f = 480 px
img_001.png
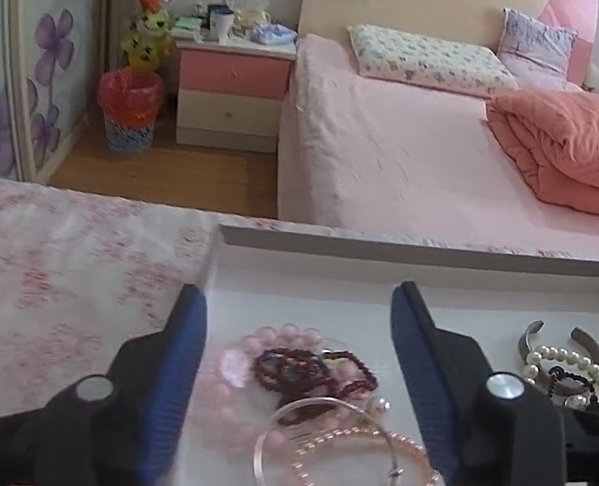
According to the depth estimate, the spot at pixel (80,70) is 1.76 metres from the camera.
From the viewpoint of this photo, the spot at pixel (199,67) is 1.77 metres away.
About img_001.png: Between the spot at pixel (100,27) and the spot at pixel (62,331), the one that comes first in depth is the spot at pixel (62,331).
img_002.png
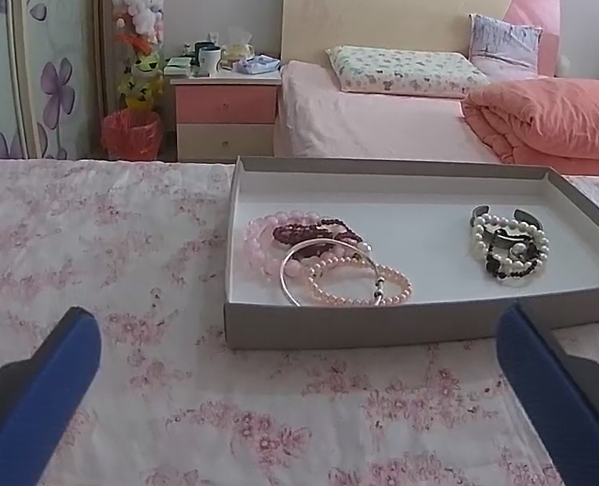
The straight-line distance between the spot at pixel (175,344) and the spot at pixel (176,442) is 0.07 metres.
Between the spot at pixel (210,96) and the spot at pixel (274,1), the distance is 0.60 metres.
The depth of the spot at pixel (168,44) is 2.12 metres.
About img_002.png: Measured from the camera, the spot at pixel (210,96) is 1.93 metres away.
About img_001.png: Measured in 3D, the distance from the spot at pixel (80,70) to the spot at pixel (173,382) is 2.02 metres.
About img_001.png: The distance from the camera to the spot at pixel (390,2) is 1.88 metres.
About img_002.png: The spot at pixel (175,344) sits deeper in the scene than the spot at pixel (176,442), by 0.06 metres.
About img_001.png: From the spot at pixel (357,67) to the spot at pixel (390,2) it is 0.45 metres.
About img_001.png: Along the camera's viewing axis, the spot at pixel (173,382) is 0.09 metres out.
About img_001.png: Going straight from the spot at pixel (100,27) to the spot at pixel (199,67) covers 0.59 metres.
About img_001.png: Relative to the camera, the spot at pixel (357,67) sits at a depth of 1.72 metres.
